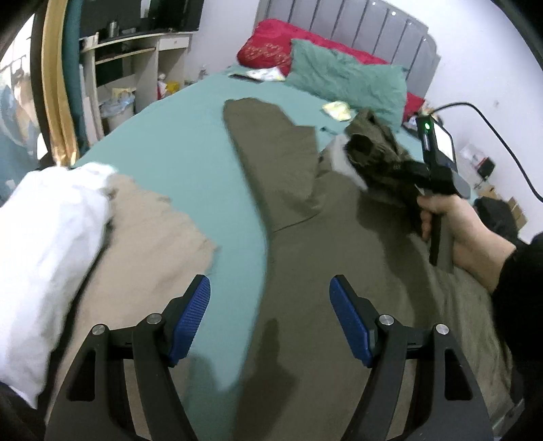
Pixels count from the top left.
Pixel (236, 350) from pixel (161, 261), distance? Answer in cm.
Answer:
10.9
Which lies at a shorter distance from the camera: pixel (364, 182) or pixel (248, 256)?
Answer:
pixel (248, 256)
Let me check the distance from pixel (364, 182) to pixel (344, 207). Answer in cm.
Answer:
7.6
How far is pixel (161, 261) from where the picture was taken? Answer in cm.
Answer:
16.9
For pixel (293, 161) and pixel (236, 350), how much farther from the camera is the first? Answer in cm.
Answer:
15.2
